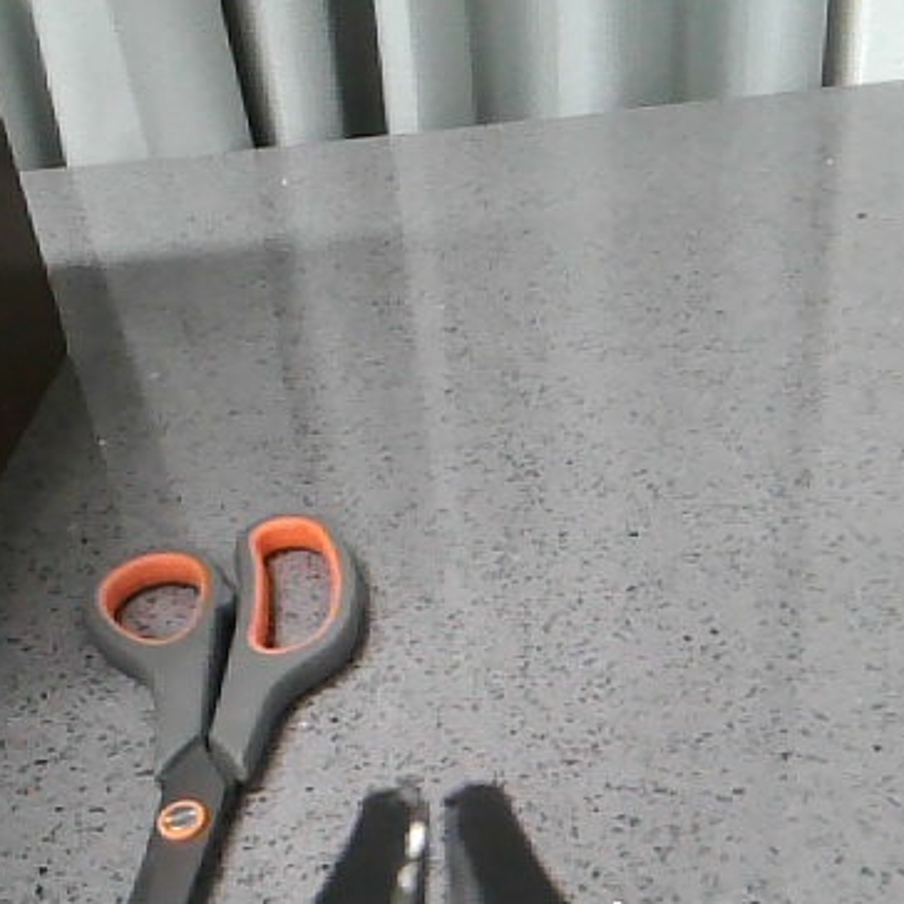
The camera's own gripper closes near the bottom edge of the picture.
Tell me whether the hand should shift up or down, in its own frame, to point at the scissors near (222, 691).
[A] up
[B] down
[B]
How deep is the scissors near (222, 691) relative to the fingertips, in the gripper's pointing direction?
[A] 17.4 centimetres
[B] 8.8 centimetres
[A]
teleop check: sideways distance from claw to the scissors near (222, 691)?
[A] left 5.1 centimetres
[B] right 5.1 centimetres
[A]
